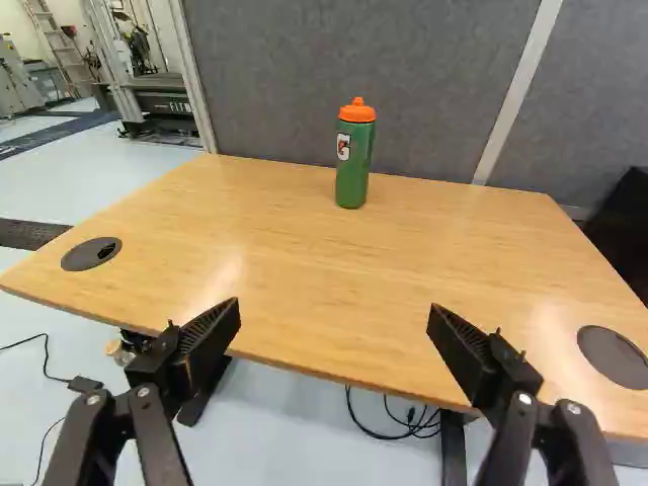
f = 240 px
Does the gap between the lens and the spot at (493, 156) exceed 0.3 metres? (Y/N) Y
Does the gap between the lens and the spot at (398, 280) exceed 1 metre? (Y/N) N
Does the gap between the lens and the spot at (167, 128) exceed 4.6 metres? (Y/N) N
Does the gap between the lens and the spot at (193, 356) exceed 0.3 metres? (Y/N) N
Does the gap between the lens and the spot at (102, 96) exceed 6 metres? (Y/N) N
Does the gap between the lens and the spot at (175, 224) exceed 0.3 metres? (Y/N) Y
